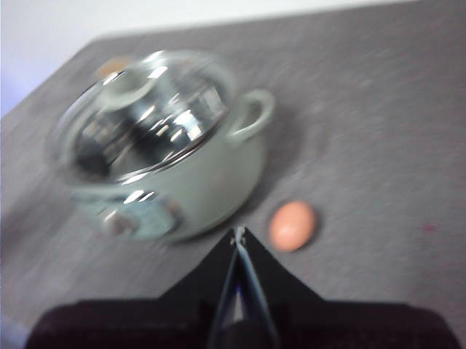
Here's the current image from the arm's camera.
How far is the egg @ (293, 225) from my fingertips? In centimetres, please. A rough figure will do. 23
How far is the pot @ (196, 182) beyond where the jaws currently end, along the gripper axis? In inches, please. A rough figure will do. 8
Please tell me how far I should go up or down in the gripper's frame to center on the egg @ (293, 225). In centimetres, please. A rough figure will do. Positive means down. 11
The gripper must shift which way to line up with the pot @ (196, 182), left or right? left
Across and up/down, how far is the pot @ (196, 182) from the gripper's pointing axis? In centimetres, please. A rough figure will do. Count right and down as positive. [-4, 6]
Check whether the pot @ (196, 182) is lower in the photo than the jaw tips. no
